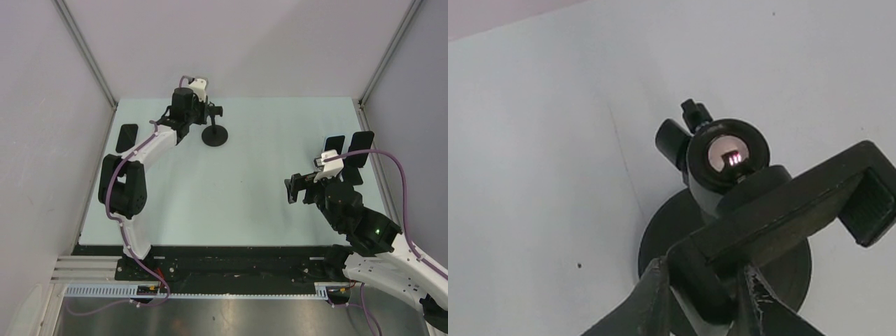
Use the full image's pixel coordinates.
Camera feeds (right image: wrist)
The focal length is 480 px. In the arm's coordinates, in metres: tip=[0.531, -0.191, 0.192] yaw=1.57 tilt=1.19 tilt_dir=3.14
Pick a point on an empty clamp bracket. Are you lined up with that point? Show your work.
Empty clamp bracket: at (807, 204)
Spot straight below the gripper: (708, 257)
Gap right in the image ~ 0.028 m
Gap up in the image ~ 0.011 m
Image right, in the arm's axes = (cos(yaw), sin(yaw)) = (cos(1.57), sin(1.57)) = (0.001, 1.000)
Image up, in the arm's axes = (-sin(yaw), cos(yaw)) = (-1.000, 0.001)
Move = gap right * image right + gap up * image up = 0.028 * (0.001, 1.000) + 0.011 * (-1.000, 0.001) = (-0.011, 0.028) m
Target = tip + move = (0.531, -0.191) + (-0.011, 0.028) = (0.520, -0.163) m
Length of the move = sqrt((-0.011)**2 + 0.028**2) = 0.030 m
Lined up (within 0.02 m)? 0.030 >= 0.02, so no
